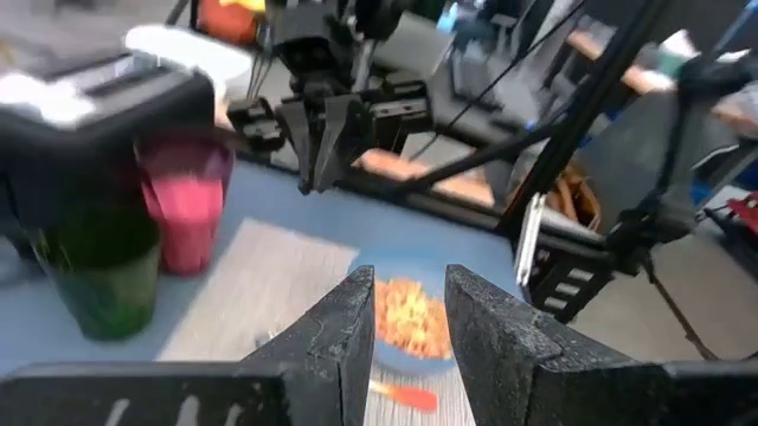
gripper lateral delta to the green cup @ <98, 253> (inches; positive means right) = -11.0
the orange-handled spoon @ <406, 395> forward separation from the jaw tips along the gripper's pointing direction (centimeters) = 21.9
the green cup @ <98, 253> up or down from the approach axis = down
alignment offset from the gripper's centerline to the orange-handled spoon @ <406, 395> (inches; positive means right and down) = 0.6, 10.3
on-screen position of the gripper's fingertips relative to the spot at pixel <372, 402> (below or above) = above
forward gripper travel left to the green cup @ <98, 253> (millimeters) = 229
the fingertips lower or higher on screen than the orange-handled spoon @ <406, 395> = higher
